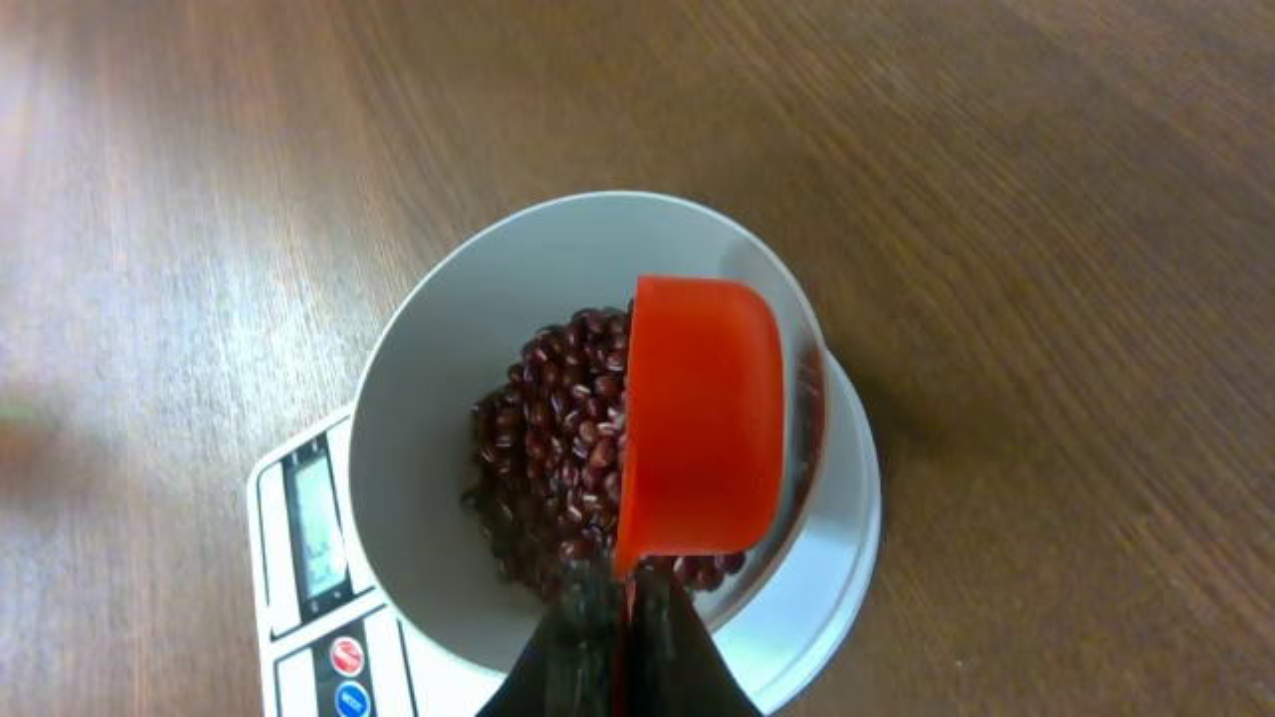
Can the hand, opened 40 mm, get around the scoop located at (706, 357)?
yes

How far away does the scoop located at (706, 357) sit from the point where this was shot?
~113 mm

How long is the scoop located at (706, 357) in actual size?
~51 mm

